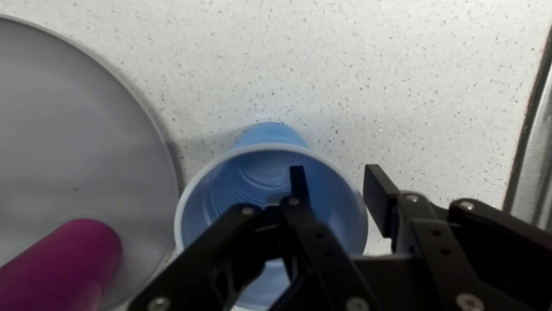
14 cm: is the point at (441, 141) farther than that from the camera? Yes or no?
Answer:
yes
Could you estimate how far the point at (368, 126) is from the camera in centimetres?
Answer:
25.7 cm
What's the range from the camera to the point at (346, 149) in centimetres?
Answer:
26.3 cm
